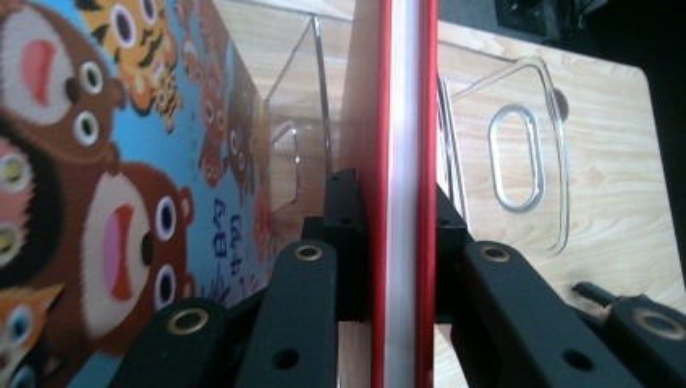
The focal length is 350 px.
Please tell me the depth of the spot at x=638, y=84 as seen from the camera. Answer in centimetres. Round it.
Depth: 58cm.

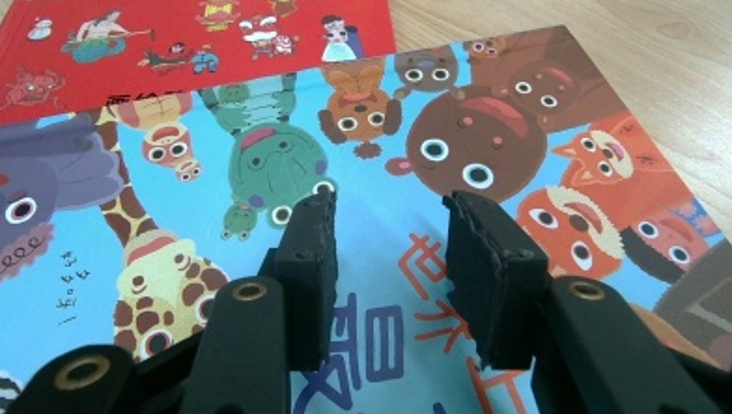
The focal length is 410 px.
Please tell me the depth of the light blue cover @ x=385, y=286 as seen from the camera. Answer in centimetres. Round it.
Depth: 11cm.

